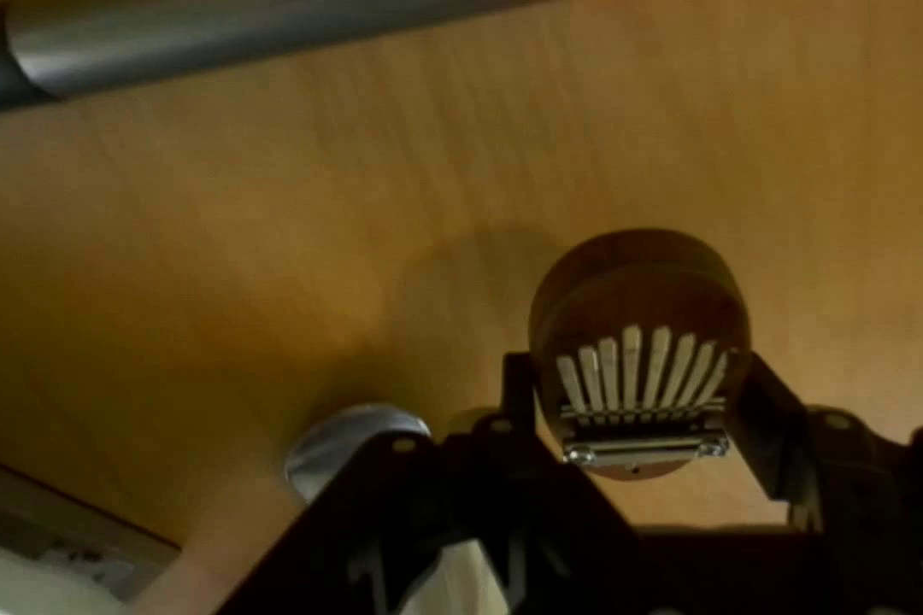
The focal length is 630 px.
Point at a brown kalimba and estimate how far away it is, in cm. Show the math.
Pixel: (643, 294)
Opposite edges: (533, 370), (750, 335)
Size in pixels = √((750 − 533)² + (370 − 335)²) = 220 px
Physical size ≈ 4.8 cm
Depth = focal length × physical size / size in pixels = 630 × 4.8 / 220 = 13.7 cm
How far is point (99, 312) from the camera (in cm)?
16.8
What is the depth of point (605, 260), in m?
0.14
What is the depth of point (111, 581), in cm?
21.2
